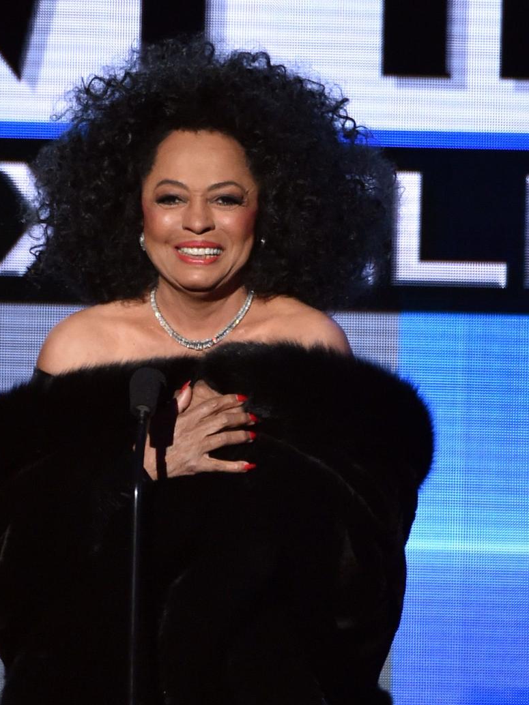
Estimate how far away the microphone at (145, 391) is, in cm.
944.1
